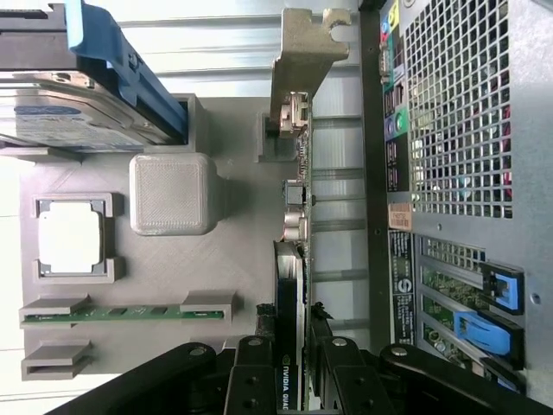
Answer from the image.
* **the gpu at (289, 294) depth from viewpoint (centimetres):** 13.6
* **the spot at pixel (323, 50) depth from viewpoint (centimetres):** 11.1
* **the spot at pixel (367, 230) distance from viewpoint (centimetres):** 25.3
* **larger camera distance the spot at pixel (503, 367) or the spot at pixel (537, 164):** spot at pixel (503, 367)
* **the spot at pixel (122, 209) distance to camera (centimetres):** 25.5
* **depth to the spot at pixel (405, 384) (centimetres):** 9.5
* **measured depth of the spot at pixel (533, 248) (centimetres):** 11.5
